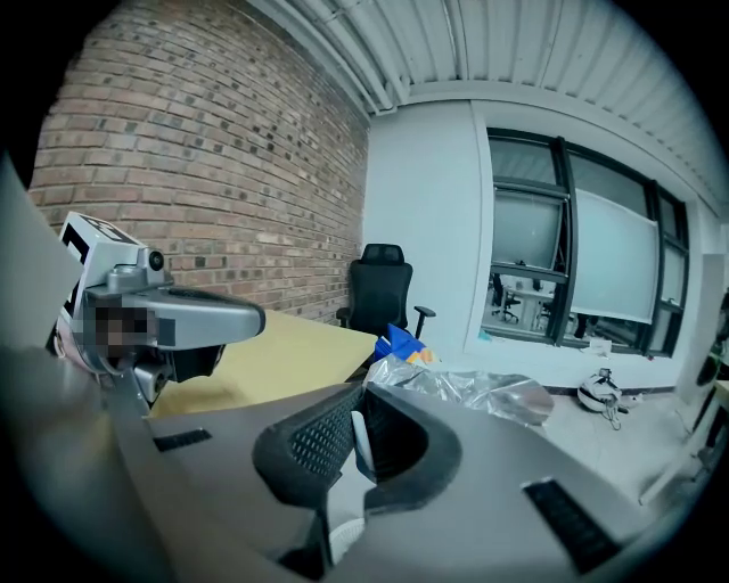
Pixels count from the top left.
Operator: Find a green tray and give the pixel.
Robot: I can't see the green tray here.
Operator: What is the distance between the camera and the black chair at (382, 290) (meters)?
Robot: The depth is 1.392 meters.
